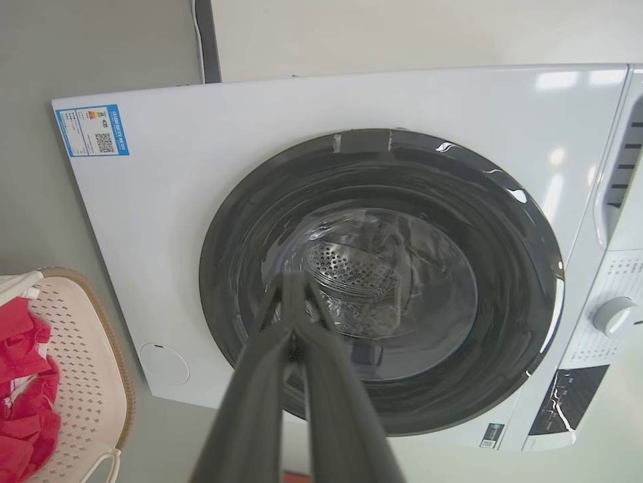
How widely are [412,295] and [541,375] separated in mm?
242

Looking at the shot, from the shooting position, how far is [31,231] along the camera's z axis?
42.2 centimetres

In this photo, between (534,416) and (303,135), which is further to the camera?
(534,416)

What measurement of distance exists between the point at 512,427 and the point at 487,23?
790 millimetres

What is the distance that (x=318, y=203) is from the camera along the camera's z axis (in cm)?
43.3

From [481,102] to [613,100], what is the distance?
0.433 feet

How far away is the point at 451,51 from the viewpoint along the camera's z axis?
736 millimetres

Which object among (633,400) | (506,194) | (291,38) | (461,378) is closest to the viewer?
(506,194)

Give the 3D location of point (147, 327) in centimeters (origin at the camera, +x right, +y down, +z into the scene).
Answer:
(-32.7, 16.1, 57.9)

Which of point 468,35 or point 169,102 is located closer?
point 169,102

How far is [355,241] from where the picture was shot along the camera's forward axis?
0.478 metres

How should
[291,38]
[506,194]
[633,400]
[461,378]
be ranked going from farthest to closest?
[291,38]
[633,400]
[461,378]
[506,194]

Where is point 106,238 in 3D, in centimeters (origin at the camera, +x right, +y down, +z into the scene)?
(-35.3, -0.5, 50.9)

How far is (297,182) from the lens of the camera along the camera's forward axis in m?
0.414

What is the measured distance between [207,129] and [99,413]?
1.436 ft

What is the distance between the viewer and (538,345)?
0.434 m

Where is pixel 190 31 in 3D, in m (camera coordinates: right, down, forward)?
(-0.340, -0.544, 0.832)

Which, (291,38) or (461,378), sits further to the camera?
(291,38)

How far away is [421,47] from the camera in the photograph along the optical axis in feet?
2.427

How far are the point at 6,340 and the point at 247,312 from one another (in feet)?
1.001

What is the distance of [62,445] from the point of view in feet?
1.321

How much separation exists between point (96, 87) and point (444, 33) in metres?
0.700

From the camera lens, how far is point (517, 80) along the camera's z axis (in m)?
0.357
